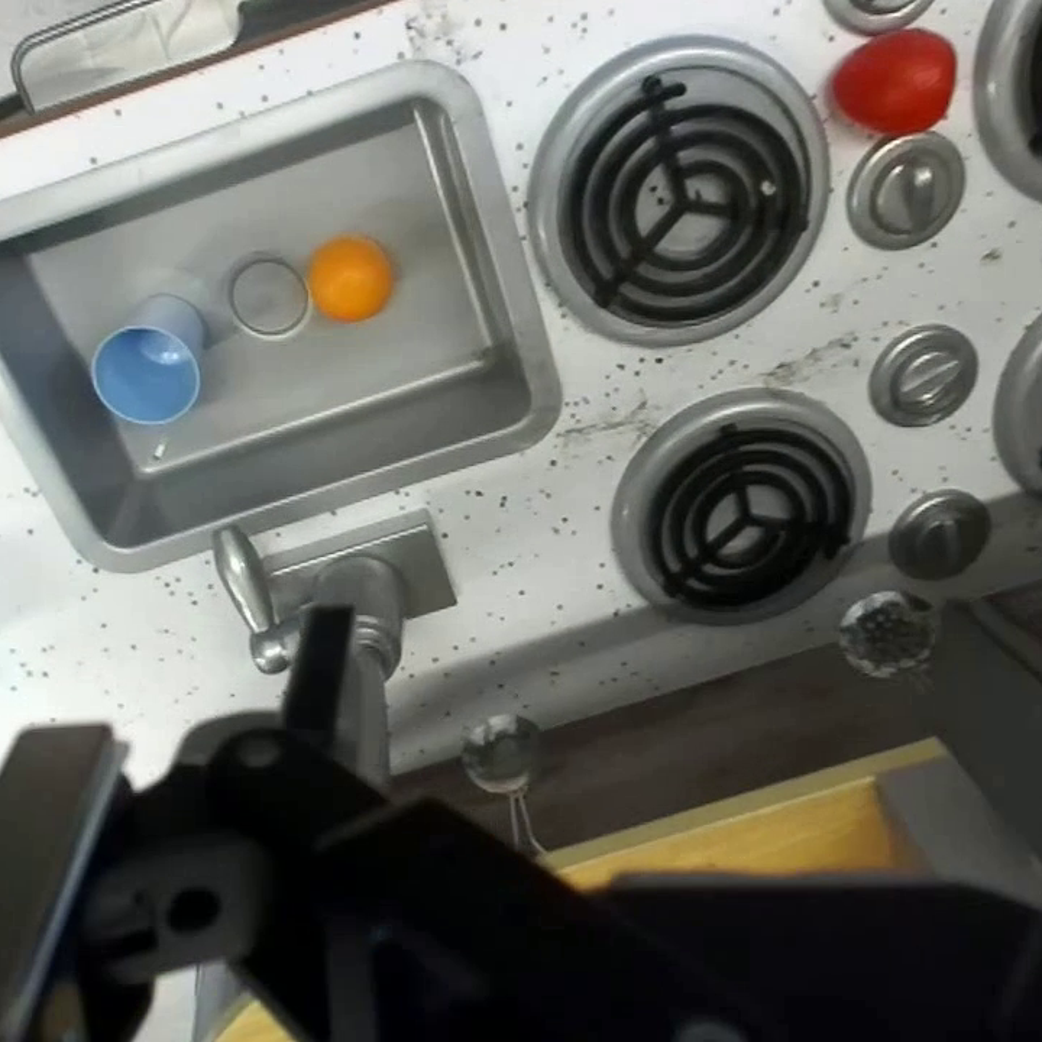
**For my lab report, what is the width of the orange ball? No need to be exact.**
Roughly 4 cm

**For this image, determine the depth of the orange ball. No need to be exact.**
Roughly 50 cm

